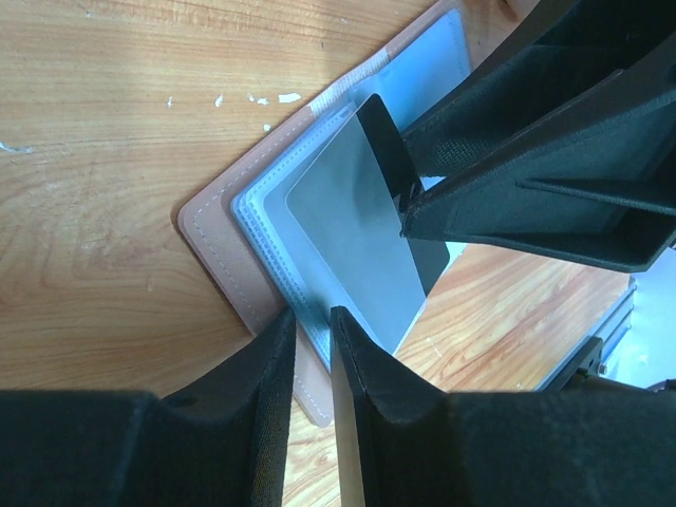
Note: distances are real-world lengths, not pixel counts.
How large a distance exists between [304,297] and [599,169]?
9.8 cm

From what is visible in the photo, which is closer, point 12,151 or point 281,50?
point 12,151

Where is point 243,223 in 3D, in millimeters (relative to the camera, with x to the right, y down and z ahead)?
(-28, -9, 132)

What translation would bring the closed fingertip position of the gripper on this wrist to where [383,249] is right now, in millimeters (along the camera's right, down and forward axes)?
(27, -21, 27)

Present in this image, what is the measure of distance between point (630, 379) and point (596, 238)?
674mm

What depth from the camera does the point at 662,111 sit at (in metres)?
0.13

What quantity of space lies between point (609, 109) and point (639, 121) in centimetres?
1.4

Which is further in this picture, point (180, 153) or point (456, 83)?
point (456, 83)

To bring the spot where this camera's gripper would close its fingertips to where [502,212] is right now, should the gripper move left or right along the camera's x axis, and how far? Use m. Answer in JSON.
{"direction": "right", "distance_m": 0.061}

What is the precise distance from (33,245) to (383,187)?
115mm

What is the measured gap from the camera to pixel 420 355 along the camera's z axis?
0.23 metres

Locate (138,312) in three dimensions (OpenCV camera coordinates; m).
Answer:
(-0.052, 0.015, 0.115)

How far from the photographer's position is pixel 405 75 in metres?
0.18

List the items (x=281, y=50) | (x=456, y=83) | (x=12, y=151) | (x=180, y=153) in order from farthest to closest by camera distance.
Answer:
(x=456, y=83)
(x=281, y=50)
(x=180, y=153)
(x=12, y=151)

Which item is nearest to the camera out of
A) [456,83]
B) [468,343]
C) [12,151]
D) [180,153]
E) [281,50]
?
[12,151]

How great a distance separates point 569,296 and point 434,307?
24.3cm

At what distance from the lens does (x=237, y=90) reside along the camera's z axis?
128 mm

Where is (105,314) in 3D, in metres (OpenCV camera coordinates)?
(-0.057, 0.015, 0.108)

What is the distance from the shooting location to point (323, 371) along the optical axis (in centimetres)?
17.2

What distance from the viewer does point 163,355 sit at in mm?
122

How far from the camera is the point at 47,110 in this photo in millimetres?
93

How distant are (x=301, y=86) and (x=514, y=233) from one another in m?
0.08

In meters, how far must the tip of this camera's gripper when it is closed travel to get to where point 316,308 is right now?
0.007

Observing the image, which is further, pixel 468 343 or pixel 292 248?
pixel 468 343

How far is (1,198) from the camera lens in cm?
8.9

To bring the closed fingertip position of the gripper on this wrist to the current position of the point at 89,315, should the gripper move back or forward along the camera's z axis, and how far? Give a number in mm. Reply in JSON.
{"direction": "back", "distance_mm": 43}

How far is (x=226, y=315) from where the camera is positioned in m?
0.14
